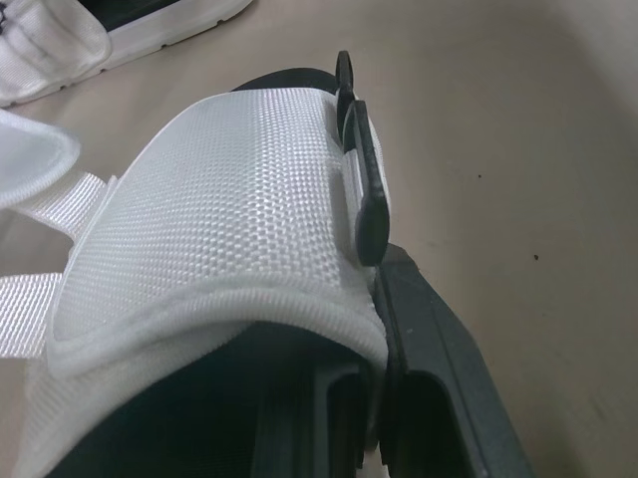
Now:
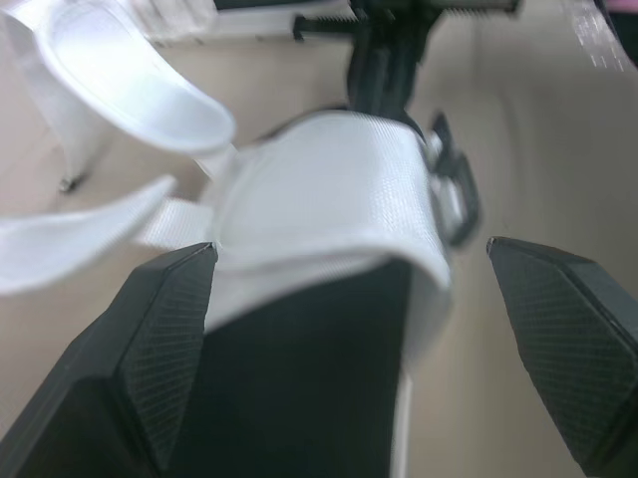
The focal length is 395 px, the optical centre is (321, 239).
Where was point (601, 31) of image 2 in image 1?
out of view
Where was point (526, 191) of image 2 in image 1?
[466, 127]
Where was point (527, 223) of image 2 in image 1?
[472, 167]
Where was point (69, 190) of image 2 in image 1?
out of view
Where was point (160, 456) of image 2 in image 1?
on the gripper
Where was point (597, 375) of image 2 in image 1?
on the gripper
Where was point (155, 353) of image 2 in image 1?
on the gripper
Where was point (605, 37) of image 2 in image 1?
out of view
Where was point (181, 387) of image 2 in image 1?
on the gripper
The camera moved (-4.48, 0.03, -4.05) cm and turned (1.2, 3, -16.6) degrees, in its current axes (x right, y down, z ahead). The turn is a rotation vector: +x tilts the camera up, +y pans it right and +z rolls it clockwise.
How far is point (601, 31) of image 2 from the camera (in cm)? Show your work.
In image 1: out of view, so can't triangulate
Estimated depth ≈ 30.2 cm
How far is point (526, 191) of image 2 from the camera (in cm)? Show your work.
In image 1: (466, 127)
Lens distortion: small
With the camera's turn undone = (466, 127) rotated by (-1.2, -3, 16.6) degrees = (467, 180)
Parallax in x = 467 - 526 = -59 px
Pixels from centre = 467 - 321 = 146 px
Depth = (focal length * move right - pixels from centre * move ahead) / parallax = (395 * (-4.48) - 146 * (-4.05)) / (-59) = (-1769.6 - (-591.3)) / (-59) = -1178.3 / (-59) = 20.0 cm
